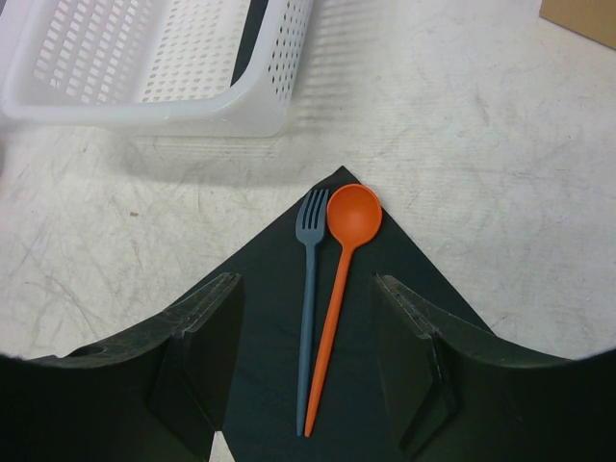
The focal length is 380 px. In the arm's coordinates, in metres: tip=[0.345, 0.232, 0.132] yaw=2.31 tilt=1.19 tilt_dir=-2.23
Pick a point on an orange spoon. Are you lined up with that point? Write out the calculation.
Orange spoon: pixel (353, 209)
Where the gripper would land if it went straight down: (372, 305)
Error right in the picture: about -0.008 m
Error up in the picture: about 0.068 m
Picture right, in the arm's axes = (cos(yaw), sin(yaw)) = (cos(2.31), sin(2.31)) = (-0.674, 0.739)
Picture up, in the arm's axes = (-sin(yaw), cos(yaw)) = (-0.739, -0.674)
Move = error right * picture right + error up * picture up = -0.008 * (-0.674, 0.739) + 0.068 * (-0.739, -0.674) = (-0.045, -0.052) m
New position = tip + move = (0.345, 0.232) + (-0.045, -0.052) = (0.300, 0.180) m
Length of the move = sqrt((-0.045)^2 + (-0.052)^2) = 0.069 m
Lined up (within 0.02 m)? 0.069 >= 0.02, so no
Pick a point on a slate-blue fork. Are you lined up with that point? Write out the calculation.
Slate-blue fork: pixel (311, 226)
Where the gripper would land if it went straight down: (372, 305)
Error right in the picture: about -0.039 m
Error up in the picture: about 0.056 m
Picture right, in the arm's axes = (cos(yaw), sin(yaw)) = (cos(2.31), sin(2.31)) = (-0.674, 0.739)
Picture up, in the arm's axes = (-sin(yaw), cos(yaw)) = (-0.739, -0.674)
Move = error right * picture right + error up * picture up = -0.039 * (-0.674, 0.739) + 0.056 * (-0.739, -0.674) = (-0.015, -0.067) m
New position = tip + move = (0.345, 0.232) + (-0.015, -0.067) = (0.330, 0.165) m
Length of the move = sqrt((-0.015)^2 + (-0.067)^2) = 0.069 m
Lined up (within 0.02 m)? 0.069 >= 0.02, so no
